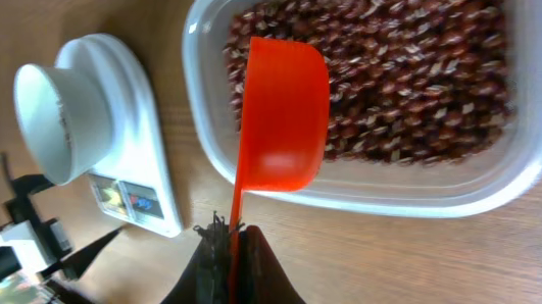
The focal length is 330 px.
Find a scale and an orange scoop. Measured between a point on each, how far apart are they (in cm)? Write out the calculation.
Scale: at (131, 176), depth: about 36.5 cm
Orange scoop: at (285, 120), depth: about 9.7 cm
Offset across the image: about 14.7 cm
Depth offset = 36.5 - 9.7 = 26.8 cm
Straight-line distance = sqrt(offset across the image^2 + depth offset^2) = sqrt(14.7^2 + 26.8^2) = 30.6 cm
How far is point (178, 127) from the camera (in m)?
0.329
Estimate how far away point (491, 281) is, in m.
0.188
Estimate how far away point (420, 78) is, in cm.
15.0
